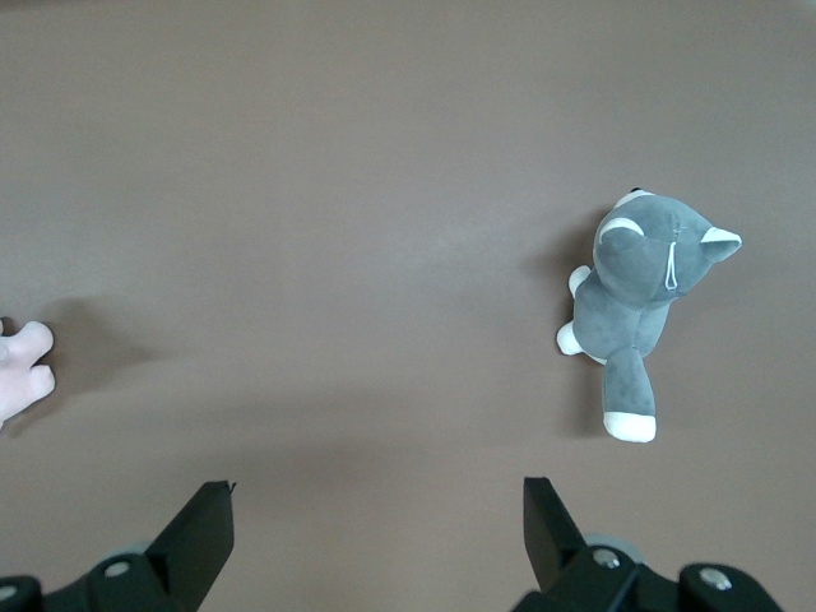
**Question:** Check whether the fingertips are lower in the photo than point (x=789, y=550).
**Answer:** nope

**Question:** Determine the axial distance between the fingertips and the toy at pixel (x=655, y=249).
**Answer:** ~32.3 centimeters

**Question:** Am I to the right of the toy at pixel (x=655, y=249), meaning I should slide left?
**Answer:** nope

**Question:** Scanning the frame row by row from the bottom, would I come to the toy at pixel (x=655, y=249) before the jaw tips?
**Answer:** nope

